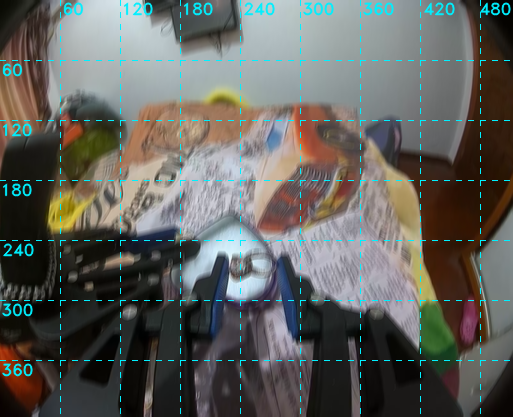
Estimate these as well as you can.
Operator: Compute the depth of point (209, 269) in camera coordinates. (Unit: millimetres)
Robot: 186
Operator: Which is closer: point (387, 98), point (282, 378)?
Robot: point (282, 378)
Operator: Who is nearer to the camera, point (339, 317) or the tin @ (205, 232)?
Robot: point (339, 317)
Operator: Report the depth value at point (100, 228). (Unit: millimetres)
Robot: 145
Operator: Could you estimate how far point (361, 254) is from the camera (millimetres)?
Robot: 187
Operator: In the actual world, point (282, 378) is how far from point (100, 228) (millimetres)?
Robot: 202
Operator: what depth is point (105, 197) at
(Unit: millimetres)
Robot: 296
